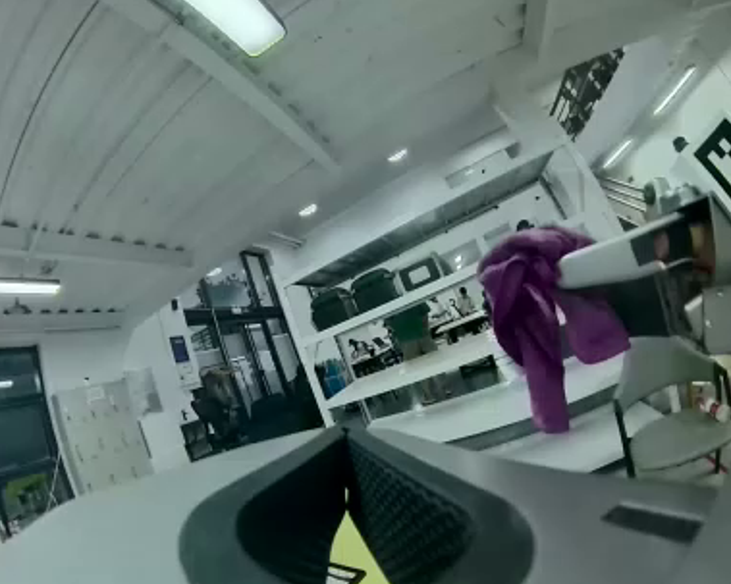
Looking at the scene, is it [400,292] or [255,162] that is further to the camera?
[255,162]

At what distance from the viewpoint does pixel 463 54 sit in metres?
1.783

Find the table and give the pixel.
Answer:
(147, 567)

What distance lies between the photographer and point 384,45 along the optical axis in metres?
1.525

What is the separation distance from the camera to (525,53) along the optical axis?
1.838 meters

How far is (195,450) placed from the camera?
3.469 m

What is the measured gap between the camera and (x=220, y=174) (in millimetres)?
2044

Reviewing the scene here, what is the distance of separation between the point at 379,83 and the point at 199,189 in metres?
1.630

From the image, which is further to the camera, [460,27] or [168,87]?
[460,27]

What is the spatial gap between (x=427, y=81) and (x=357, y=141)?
0.757 meters

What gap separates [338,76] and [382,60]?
1.059 feet

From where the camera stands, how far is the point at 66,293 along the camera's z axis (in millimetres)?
2364

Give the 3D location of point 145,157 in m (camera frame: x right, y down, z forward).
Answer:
(-1.437, -0.903, 1.506)

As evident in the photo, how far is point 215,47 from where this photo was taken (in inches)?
39.12

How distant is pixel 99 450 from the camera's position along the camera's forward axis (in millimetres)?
2252

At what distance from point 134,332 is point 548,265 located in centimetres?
480.7

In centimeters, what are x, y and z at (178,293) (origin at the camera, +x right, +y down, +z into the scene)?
(-232.3, 3.0, 319.8)
